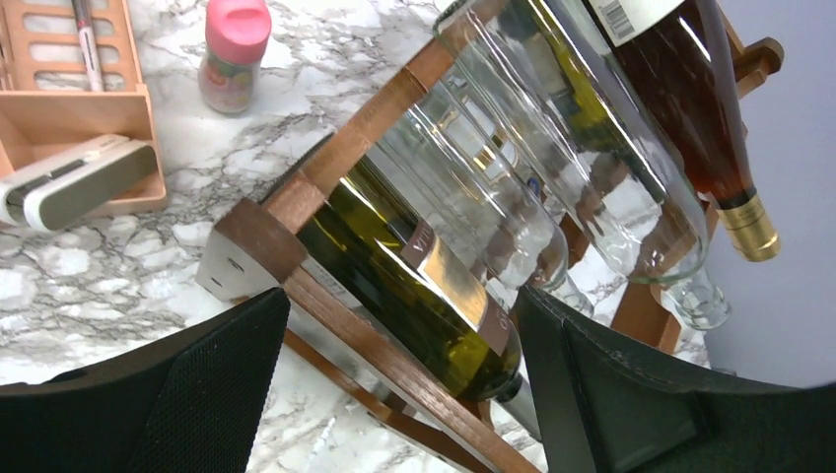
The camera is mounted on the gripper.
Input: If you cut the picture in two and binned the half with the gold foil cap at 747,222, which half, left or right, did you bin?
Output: right
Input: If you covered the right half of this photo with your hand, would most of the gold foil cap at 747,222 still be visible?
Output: no
